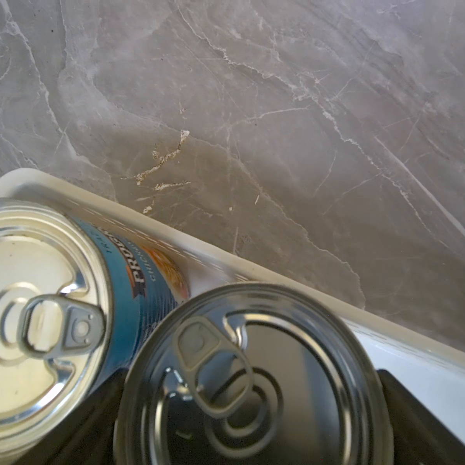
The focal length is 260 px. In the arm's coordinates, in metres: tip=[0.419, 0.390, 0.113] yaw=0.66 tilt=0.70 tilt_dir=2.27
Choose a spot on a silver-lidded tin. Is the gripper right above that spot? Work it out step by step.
Silver-lidded tin: pixel (241, 383)
Going straight down, the gripper lands at: (249, 383)
Offset right in the image ≈ -0.002 m
Offset up in the image ≈ 0.004 m
Image right, in the arm's axes = (cos(yaw), sin(yaw)) = (cos(0.66), sin(0.66)) = (0.790, 0.613)
Image up, in the arm's axes = (-sin(yaw), cos(yaw)) = (-0.613, 0.790)
Move = offset right × image right + offset up × image up = -0.002 × (0.790, 0.613) + 0.004 × (-0.613, 0.790) = (-0.004, 0.002) m
Target = tip + move = (0.419, 0.390) + (-0.004, 0.002) = (0.415, 0.392) m
Distance to move = √((-0.004)² + 0.002²) = 0.004 m
Lined up (within 0.02 m)? 0.004 < 0.02, so yes
